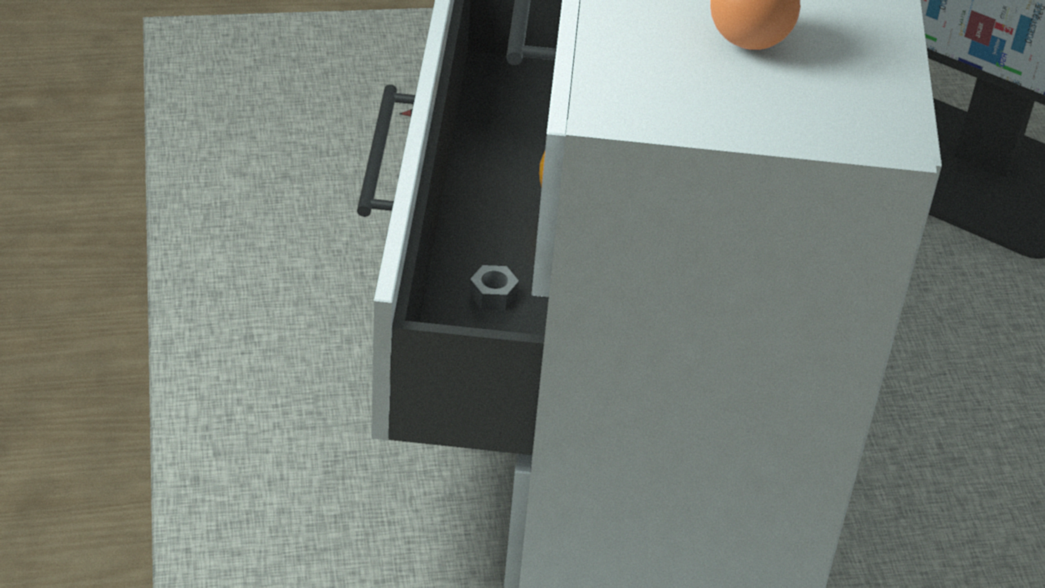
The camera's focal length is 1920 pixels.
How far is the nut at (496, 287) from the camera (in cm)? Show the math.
True span ~ 3.6 cm
Edge pixels: (470, 286), (517, 289)
Span in the image = sqrt((517 - 470)**2 + (289 - 286)**2) = 47 px
Distance from the camera = focal length * true span / span in the image = 1920 * 3.6 / 47 = 147.1 cm
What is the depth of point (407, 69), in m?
1.99
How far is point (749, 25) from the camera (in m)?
1.19
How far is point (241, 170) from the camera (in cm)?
185.2
